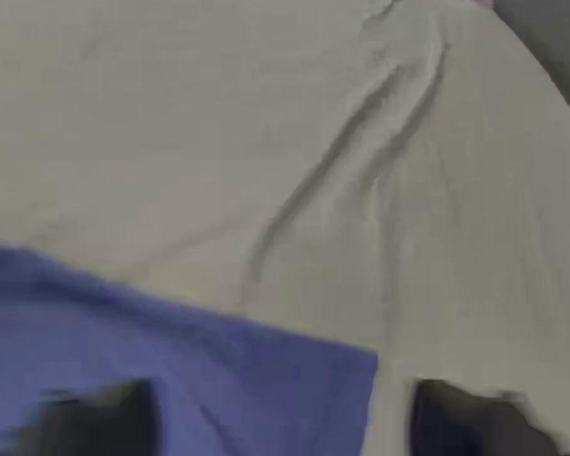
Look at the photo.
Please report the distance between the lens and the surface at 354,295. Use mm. 298 mm
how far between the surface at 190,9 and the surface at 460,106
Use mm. 521 mm
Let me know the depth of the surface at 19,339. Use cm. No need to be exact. 23 cm
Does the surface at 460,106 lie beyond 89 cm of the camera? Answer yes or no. no
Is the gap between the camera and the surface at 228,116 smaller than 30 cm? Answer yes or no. no
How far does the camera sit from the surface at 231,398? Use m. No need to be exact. 0.24 m
